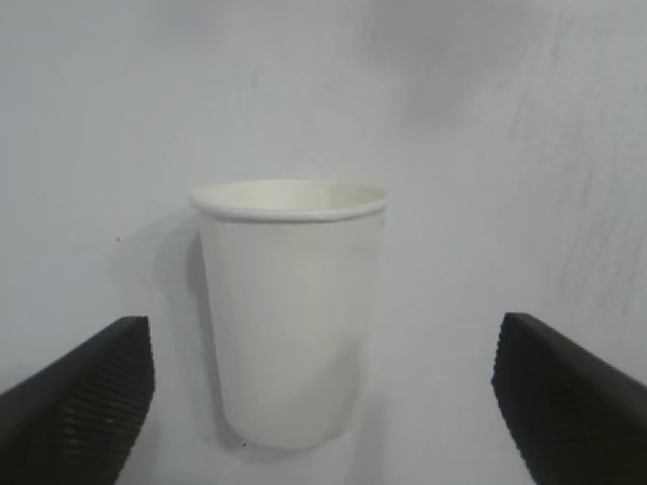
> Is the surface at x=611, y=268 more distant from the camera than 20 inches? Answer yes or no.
no
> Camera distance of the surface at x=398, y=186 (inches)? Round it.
10 inches
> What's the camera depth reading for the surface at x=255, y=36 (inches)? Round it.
9 inches
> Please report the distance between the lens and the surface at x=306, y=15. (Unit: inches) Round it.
9 inches
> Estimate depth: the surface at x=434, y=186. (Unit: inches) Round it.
9 inches
